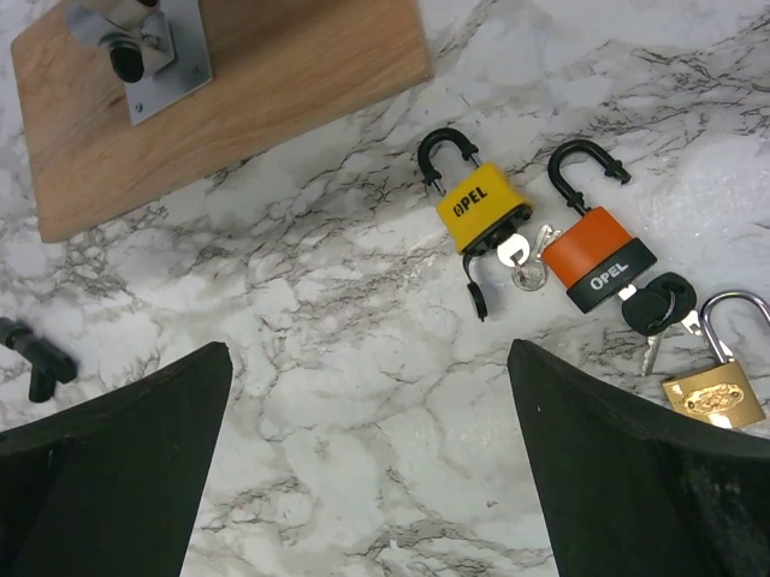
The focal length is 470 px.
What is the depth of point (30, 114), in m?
0.490
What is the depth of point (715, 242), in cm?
24.4
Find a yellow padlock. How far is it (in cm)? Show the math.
Location: (483, 213)
Endpoints: (447, 230), (526, 199)
Size in the image = sqrt((526 - 447)**2 + (230 - 199)**2) = 85 px
Real size ~ 4.8 cm
Depth = focal length * real size / size in the image = 470 * 4.8 / 85 = 26.5 cm
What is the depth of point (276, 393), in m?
0.376
